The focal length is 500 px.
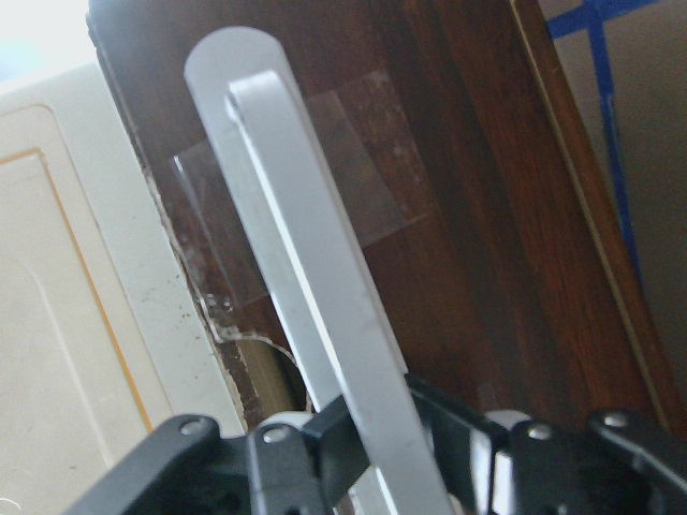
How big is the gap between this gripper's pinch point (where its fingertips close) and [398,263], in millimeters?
87

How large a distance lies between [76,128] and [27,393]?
0.402 feet

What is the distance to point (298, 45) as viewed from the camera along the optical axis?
0.23m

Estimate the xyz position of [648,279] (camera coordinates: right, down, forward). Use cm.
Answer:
(14.6, 1.2, 24.7)

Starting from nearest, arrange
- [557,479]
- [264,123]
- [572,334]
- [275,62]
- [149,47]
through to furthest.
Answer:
[557,479]
[264,123]
[275,62]
[149,47]
[572,334]

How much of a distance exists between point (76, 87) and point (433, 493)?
0.23 meters

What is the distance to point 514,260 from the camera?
24.4 cm

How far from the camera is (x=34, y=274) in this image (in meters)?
0.23

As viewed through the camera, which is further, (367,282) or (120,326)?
(120,326)

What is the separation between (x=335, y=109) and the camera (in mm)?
234

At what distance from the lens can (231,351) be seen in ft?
0.75

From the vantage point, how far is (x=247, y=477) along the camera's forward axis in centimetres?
9.3

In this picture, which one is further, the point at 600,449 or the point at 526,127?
the point at 526,127

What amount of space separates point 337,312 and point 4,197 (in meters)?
0.19

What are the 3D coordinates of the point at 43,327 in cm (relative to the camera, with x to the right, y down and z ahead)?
(-14.0, 3.3, 22.7)

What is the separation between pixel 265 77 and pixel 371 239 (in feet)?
0.40

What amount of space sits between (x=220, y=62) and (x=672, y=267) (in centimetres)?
21.2

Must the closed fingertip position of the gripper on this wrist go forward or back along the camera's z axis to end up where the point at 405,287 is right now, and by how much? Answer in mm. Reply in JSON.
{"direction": "forward", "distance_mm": 79}

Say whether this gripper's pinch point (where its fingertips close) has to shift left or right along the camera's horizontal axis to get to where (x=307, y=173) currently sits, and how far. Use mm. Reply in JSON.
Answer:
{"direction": "left", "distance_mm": 22}

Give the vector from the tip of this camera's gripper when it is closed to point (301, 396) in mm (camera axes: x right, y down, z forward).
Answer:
(-35, 26, 72)

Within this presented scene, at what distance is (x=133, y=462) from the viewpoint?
0.317 feet

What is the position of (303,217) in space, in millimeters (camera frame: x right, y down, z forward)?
(-12, -9, 123)

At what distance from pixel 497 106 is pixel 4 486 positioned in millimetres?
289

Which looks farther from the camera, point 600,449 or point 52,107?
point 52,107

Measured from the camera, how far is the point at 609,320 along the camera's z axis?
0.821ft

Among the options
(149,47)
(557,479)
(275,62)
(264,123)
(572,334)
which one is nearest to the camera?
(557,479)

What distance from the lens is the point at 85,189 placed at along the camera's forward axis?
22.9cm
